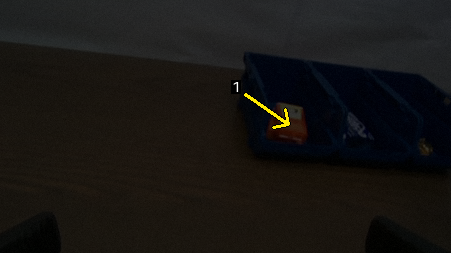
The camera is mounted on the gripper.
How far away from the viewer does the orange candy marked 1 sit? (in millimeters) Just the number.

390

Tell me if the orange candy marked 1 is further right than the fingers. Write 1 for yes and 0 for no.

1

